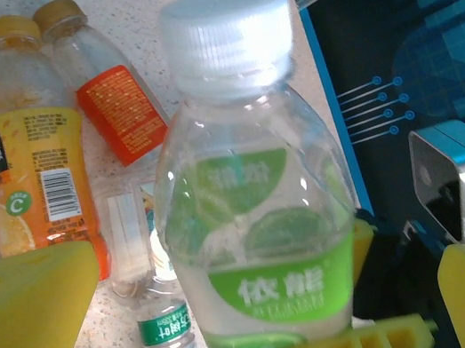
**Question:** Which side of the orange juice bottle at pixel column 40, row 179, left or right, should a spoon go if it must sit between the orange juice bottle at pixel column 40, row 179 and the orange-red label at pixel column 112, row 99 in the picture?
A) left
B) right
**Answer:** B

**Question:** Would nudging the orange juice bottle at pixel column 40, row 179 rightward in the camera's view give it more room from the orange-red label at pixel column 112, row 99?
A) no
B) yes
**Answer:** A

